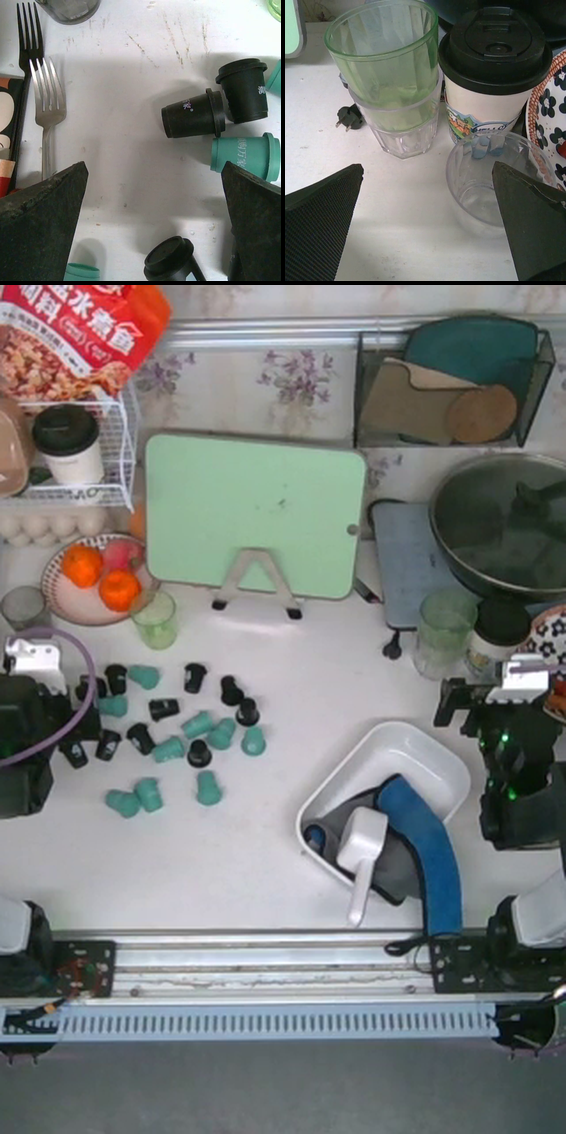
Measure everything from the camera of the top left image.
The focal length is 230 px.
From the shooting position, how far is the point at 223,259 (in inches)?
6.30

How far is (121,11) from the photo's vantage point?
0.724 feet

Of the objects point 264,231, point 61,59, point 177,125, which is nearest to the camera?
point 264,231

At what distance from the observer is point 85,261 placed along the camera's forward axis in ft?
0.55

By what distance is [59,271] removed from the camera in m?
0.10

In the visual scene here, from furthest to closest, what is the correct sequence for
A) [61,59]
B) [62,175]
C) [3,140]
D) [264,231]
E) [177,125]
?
[61,59], [3,140], [177,125], [62,175], [264,231]

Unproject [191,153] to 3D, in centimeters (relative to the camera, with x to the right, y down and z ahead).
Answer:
(4.0, 1.0, 18.1)

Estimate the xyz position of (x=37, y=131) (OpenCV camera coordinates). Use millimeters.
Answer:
(-89, -8, 197)

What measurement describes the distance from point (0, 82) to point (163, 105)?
0.14 m

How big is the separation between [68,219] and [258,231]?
0.09 m

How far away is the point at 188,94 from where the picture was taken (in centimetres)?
19.3

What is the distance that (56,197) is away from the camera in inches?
4.04

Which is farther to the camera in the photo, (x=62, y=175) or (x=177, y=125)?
(x=177, y=125)

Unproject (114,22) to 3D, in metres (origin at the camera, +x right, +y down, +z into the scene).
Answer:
(-0.025, -0.113, 0.219)

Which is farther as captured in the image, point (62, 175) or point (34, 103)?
point (34, 103)

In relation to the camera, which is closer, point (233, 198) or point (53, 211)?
point (53, 211)

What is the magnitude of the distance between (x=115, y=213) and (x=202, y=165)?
0.08 m

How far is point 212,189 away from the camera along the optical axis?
172 mm

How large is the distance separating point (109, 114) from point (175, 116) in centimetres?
6.1

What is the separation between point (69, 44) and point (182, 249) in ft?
0.65

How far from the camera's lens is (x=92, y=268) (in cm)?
16.0

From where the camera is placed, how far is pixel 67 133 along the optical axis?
19.5 centimetres

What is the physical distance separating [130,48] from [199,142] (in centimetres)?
10.6
